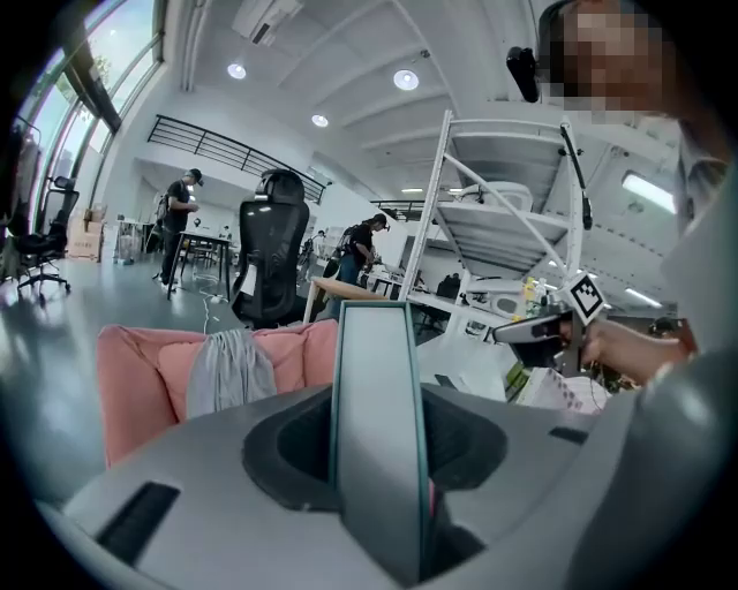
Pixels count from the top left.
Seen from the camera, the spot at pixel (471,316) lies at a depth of 57.4 cm.
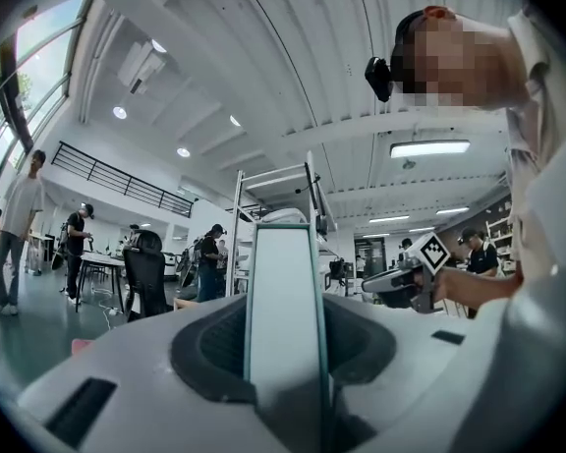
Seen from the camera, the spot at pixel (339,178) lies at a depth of 278.8 cm.
